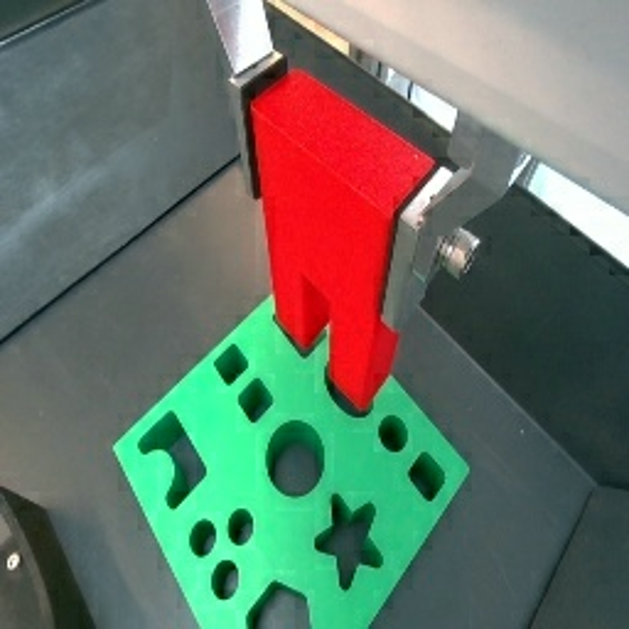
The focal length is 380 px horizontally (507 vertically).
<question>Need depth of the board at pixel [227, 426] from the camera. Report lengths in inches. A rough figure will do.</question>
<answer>14 inches</answer>
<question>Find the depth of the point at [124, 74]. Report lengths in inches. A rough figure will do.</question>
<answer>19 inches</answer>
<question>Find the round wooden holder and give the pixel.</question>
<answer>No round wooden holder in view, so I can't say.</answer>
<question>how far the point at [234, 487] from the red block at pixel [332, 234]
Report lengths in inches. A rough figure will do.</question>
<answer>10 inches</answer>
